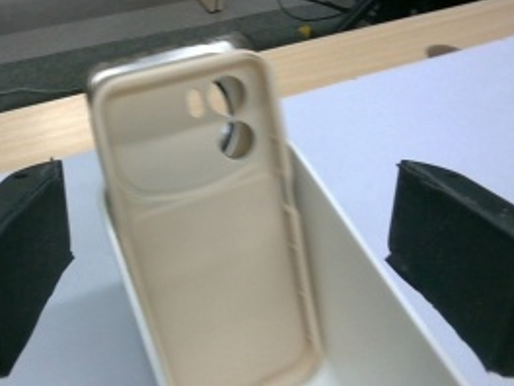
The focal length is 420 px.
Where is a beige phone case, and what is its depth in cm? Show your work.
Pixel: (189, 137)
Edges: (118, 243), (297, 212)
Apparent size = sqrt((297 - 118)^2 + (243 - 212)^2) = 182 px
Actual size: about 8.5 cm
Depth = focal length * actual size / apparent size = 420 * 8.5 / 182 = 19.6 cm
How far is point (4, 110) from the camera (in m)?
1.401
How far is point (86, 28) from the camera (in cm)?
172.4
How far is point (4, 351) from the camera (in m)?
0.068
